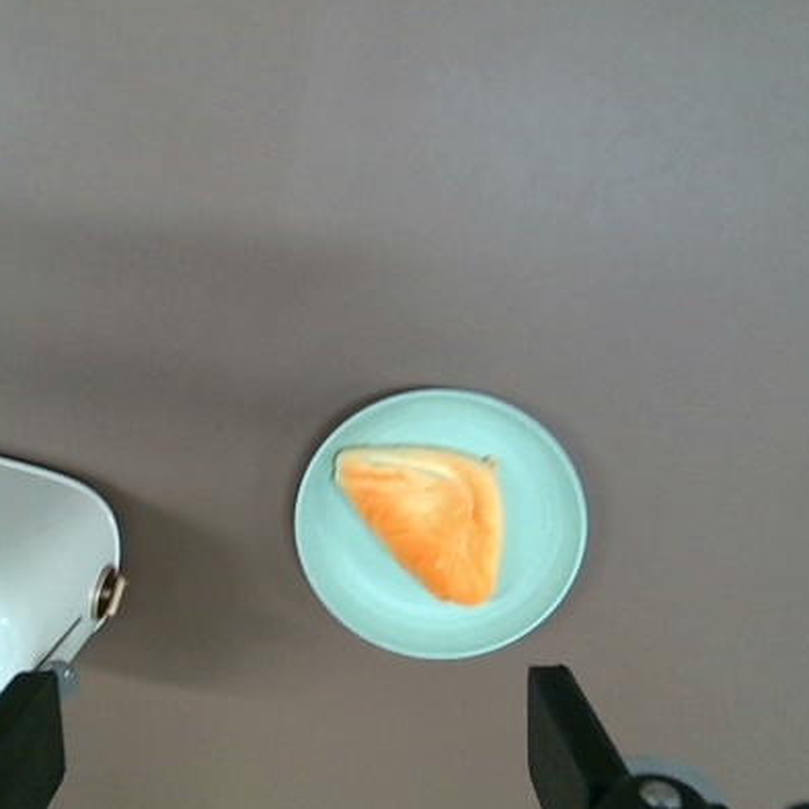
<question>Quick check: width of the plate? I need it in cm.</question>
<answer>20.2 cm</answer>
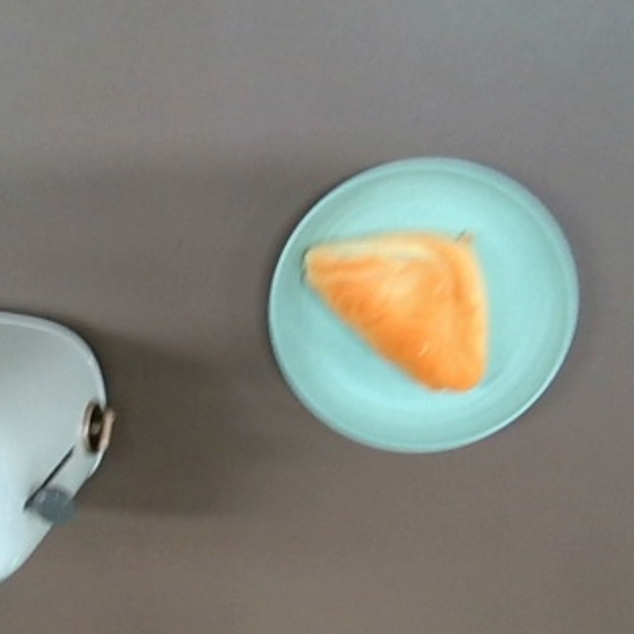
<question>Quick check: width of the bread slice @ <409, 287>? I need it in cm.</question>
<answer>9.9 cm</answer>
